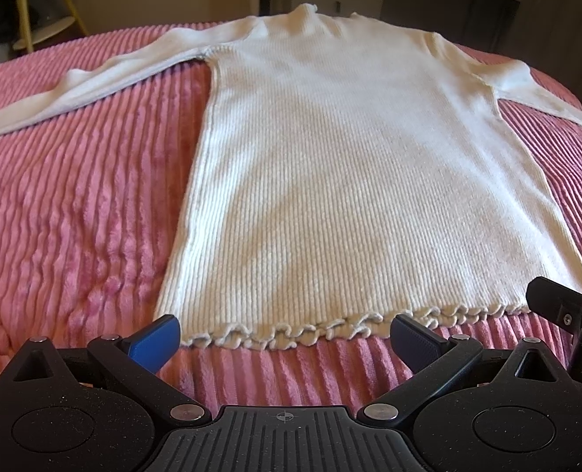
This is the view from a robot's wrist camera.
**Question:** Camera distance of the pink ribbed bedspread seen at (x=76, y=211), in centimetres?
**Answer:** 22.4

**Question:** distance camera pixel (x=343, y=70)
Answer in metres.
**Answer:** 0.344

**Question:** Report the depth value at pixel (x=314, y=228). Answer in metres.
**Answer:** 0.227

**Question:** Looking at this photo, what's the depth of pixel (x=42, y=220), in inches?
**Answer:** 8.7

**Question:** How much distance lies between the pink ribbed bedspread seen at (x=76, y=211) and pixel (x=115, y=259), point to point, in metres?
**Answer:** 0.062

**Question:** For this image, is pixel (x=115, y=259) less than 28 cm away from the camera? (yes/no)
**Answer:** Yes.

